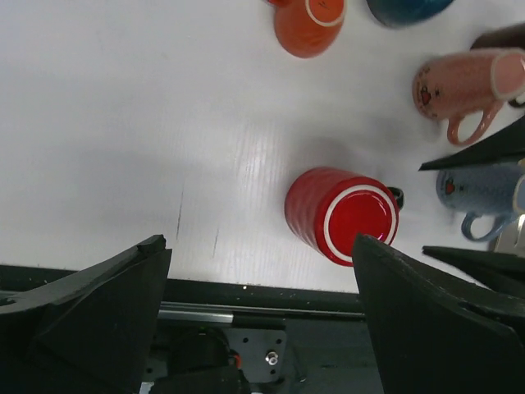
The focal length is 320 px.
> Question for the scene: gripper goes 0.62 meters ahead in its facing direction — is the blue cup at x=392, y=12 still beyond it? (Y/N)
N
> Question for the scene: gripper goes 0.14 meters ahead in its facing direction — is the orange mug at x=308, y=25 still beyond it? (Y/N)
Y
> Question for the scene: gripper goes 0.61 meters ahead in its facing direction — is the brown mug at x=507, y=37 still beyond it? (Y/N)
N
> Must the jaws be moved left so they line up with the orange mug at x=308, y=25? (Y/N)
N
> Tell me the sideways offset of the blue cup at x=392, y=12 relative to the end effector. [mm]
right by 125
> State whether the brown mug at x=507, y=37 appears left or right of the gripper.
right
